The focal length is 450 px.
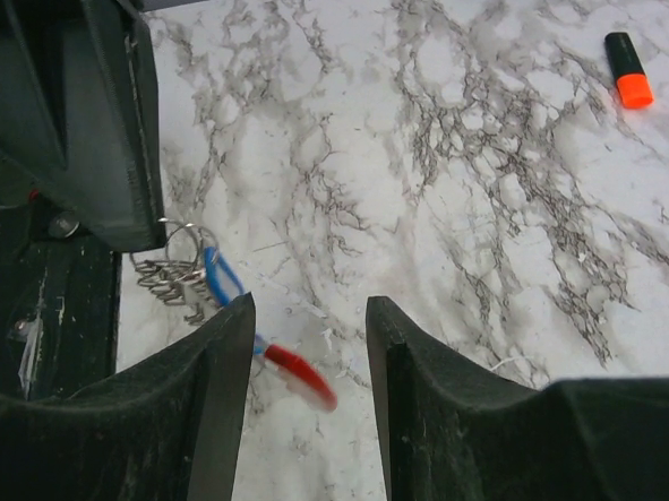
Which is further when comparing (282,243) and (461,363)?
(282,243)

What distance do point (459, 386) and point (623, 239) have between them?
38.1 cm

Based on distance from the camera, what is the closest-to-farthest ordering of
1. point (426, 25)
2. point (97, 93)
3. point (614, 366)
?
1. point (97, 93)
2. point (614, 366)
3. point (426, 25)

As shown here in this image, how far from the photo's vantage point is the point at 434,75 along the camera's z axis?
488mm

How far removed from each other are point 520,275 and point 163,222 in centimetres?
31.0

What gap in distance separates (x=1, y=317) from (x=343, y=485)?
32.7 cm

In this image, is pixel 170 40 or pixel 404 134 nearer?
pixel 404 134

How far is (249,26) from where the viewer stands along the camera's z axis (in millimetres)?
553

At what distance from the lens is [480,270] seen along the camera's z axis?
1.234 ft

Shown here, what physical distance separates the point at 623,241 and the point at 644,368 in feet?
0.354

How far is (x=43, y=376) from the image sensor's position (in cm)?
36.1

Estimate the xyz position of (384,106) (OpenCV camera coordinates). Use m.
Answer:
(0.053, -0.152, 0.471)

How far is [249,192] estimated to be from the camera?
432mm

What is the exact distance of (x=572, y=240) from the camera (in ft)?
1.255

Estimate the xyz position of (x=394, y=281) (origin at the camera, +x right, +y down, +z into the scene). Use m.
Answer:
(0.051, 0.026, 0.378)

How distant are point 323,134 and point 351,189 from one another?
7.7 centimetres

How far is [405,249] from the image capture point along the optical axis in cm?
39.1

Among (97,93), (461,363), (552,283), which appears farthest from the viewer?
(552,283)

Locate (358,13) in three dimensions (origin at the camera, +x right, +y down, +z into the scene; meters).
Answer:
(0.029, -0.295, 0.549)

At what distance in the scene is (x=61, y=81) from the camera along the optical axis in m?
0.133

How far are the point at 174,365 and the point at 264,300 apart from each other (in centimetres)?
29.3

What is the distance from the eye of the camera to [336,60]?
0.511 meters

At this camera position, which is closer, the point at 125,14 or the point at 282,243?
the point at 125,14
